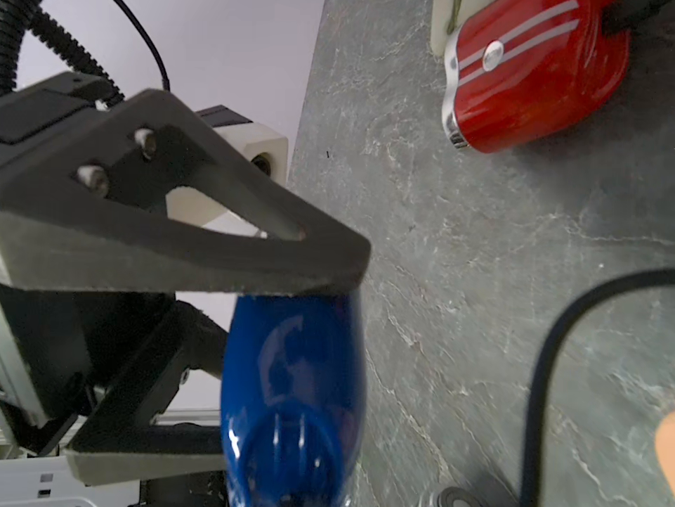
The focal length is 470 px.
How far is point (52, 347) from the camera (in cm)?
12.1
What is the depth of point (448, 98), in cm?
20.5
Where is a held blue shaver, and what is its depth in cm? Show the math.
Position in the image: (289, 389)
Opposite edges: (220, 410), (365, 408)
Span in the image = √((365 − 220)² + (410 − 408)²) = 145 px
Physical span ≈ 3.0 cm
Depth = focal length × physical span / span in the image = 470 × 3.0 / 145 = 9.7 cm
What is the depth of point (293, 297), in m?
0.101
